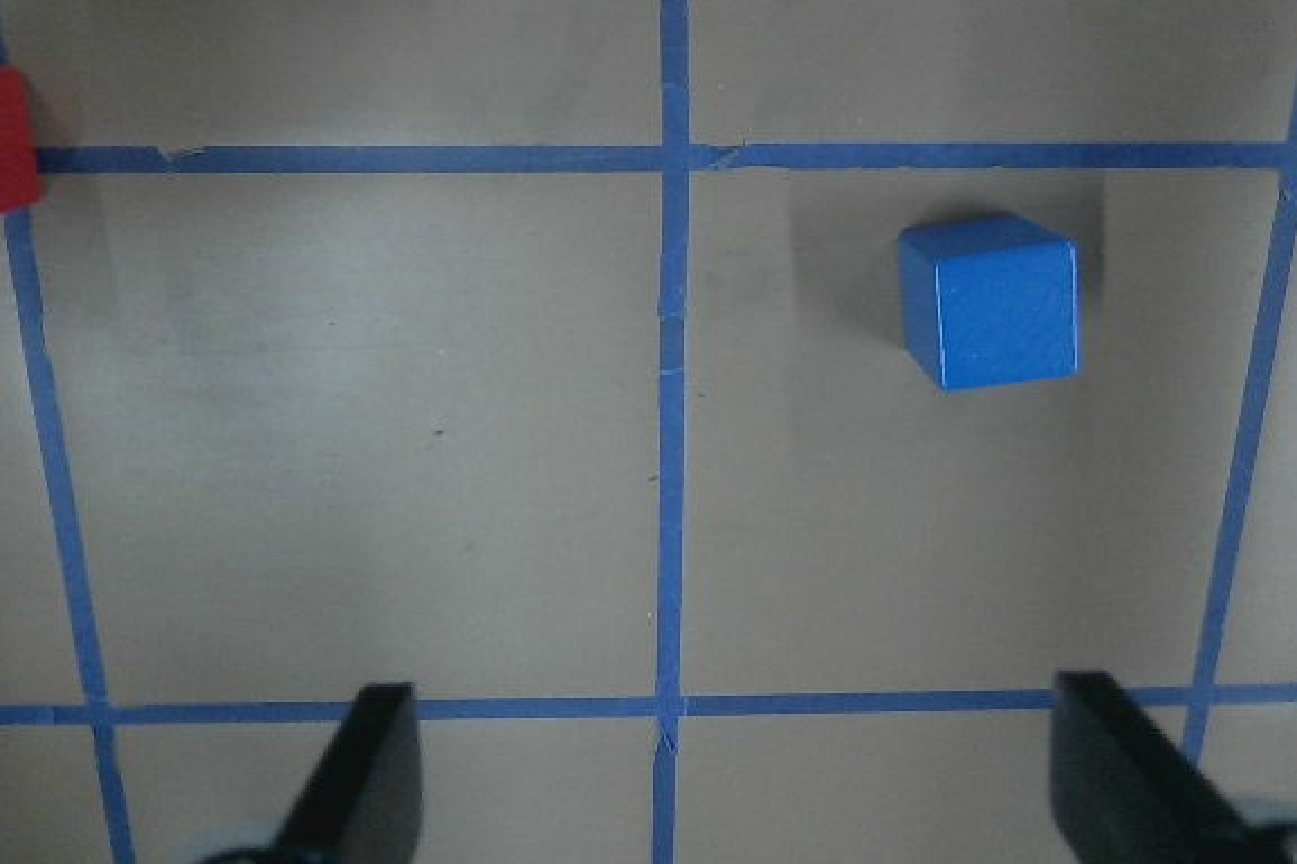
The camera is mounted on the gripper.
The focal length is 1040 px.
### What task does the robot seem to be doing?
It seems to be getting ready to pick up an object, though the photo alone doesn't make the exact task certain.

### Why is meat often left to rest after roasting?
Resting lets the juices settle back through the meat so that fewer run out when it is cut.

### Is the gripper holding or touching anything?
No, the gripper's fingers are open and not holding or touching anything.

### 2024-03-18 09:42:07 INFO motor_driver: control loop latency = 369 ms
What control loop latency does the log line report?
The log line reports a control loop latency of 369 ms.

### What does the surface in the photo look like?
It is a flat, plain greyish-brown surface marked with a grid of blue tape.

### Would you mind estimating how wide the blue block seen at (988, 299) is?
6.7 cm

